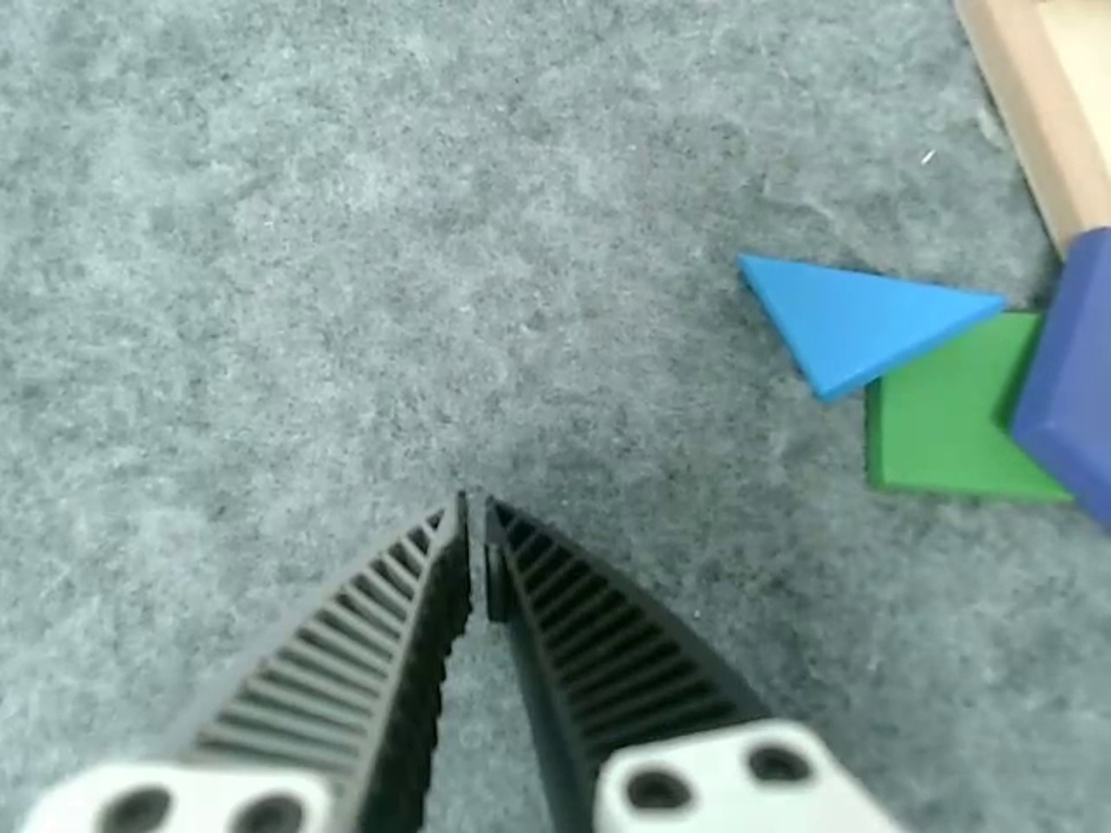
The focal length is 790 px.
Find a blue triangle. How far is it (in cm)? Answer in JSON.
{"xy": [861, 321], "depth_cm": 13.5}
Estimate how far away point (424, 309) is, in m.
0.150
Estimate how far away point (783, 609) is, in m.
0.139
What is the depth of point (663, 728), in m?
0.081
